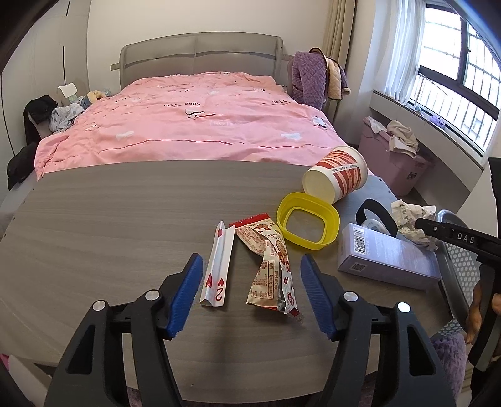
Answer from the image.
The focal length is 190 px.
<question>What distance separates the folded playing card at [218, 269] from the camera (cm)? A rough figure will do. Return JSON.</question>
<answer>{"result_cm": 16}</answer>
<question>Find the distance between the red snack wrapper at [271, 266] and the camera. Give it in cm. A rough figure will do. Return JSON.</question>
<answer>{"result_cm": 15}</answer>
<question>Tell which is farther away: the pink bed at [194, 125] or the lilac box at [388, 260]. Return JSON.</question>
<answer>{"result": "pink bed"}</answer>
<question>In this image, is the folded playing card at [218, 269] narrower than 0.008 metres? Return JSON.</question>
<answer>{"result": false}</answer>
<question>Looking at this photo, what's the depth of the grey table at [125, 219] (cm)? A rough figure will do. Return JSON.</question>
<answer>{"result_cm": 20}</answer>
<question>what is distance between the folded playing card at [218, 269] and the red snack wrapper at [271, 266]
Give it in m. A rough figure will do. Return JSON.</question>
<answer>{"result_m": 0.05}</answer>
